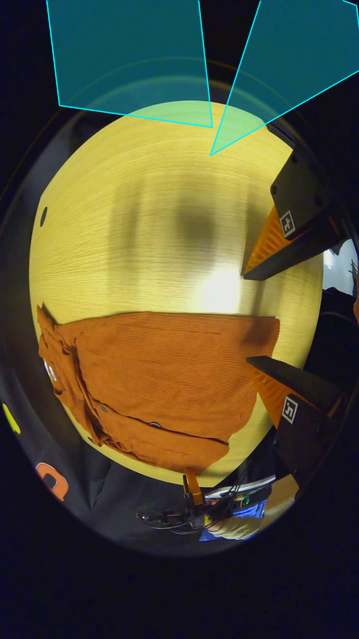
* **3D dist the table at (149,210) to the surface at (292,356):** 28.2 cm
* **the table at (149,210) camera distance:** 14.8 cm
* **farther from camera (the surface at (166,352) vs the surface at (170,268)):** the surface at (166,352)
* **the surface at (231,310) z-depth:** 17.0 cm
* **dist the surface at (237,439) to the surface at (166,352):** 24.5 cm
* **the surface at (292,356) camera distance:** 17.2 cm
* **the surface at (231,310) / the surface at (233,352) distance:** 4.9 cm
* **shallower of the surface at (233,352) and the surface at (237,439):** the surface at (233,352)
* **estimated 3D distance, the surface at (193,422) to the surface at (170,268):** 23.6 cm
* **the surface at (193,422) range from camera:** 22.3 cm
